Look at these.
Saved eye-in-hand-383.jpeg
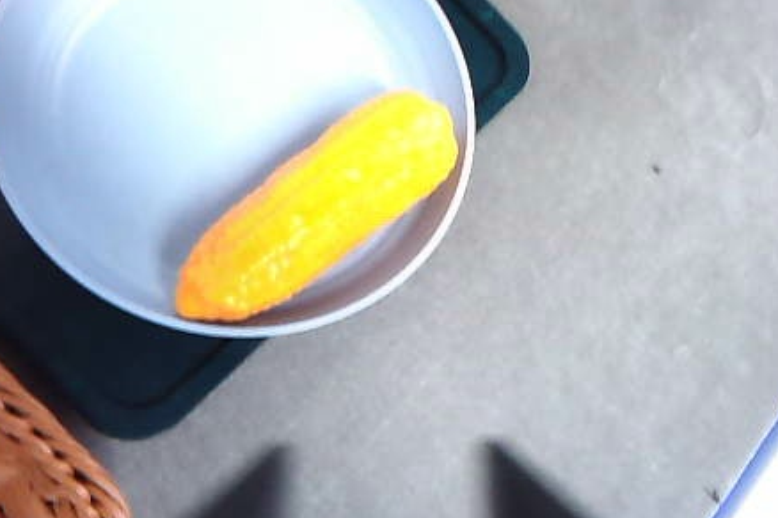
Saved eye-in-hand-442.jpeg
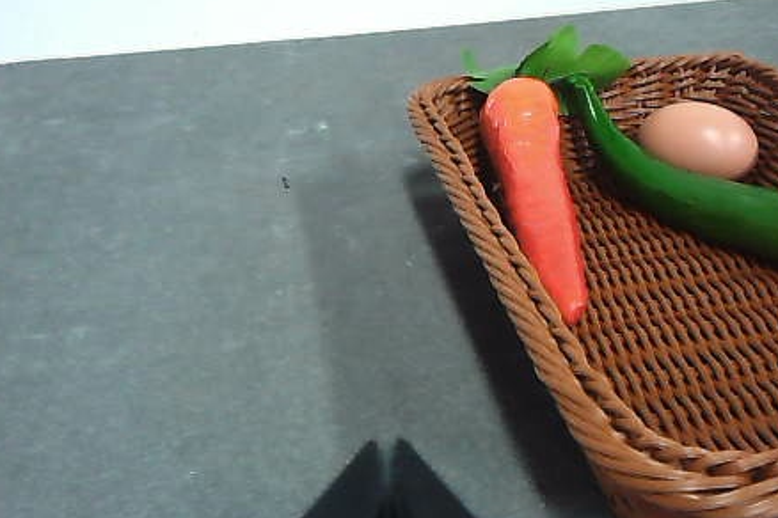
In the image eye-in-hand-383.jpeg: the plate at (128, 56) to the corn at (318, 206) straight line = 11.8 centimeters
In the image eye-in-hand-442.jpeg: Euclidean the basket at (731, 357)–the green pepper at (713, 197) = 8.9 centimeters
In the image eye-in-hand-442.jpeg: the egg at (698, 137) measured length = 5.7 centimeters
